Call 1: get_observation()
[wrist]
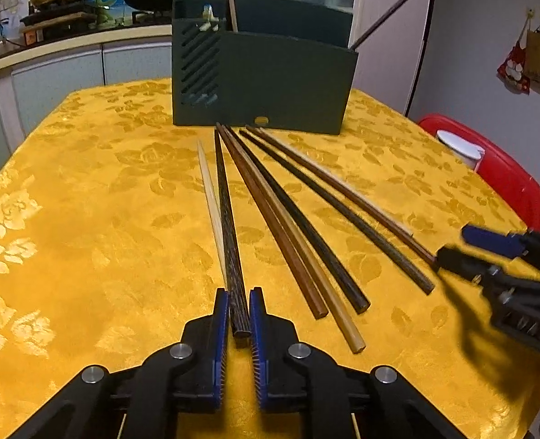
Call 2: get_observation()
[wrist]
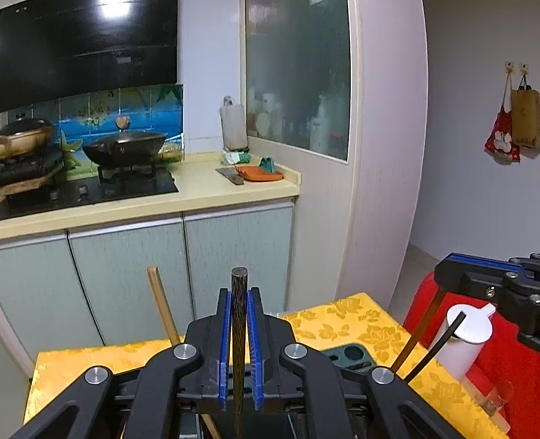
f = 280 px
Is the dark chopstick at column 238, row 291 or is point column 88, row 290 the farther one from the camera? point column 88, row 290
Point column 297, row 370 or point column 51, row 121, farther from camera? point column 51, row 121
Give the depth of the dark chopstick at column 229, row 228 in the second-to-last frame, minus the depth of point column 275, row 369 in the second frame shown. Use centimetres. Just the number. 10.8
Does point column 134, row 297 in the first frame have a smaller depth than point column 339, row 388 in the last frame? No.
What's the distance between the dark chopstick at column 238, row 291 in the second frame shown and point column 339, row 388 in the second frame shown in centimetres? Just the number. 6.2
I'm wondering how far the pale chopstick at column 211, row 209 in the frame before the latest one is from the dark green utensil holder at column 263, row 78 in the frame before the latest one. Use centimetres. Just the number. 17.6
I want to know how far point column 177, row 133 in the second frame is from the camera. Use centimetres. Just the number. 123.3
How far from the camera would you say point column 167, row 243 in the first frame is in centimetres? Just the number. 16.6
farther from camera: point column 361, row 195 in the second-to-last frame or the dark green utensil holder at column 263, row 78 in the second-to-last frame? dark green utensil holder at column 263, row 78 in the second-to-last frame
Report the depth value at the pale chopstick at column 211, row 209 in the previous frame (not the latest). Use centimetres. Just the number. 19.6
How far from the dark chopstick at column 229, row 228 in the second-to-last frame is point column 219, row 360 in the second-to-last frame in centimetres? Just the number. 11.3
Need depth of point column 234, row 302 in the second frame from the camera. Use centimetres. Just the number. 11.3
